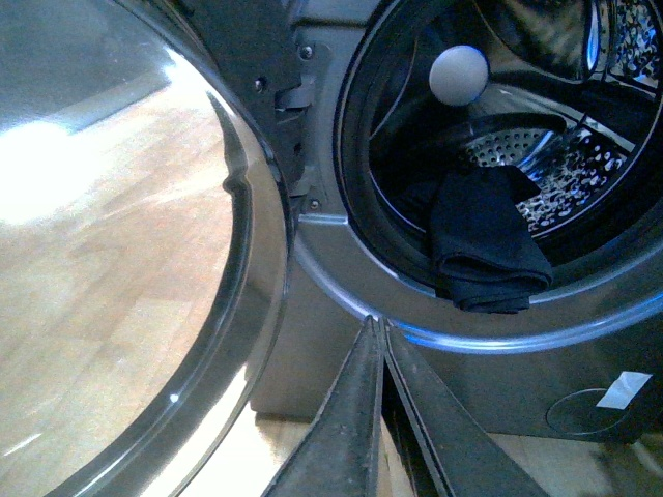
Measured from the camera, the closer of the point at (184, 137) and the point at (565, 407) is the point at (184, 137).
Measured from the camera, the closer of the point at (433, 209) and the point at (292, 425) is the point at (433, 209).
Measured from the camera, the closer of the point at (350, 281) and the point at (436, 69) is the point at (350, 281).
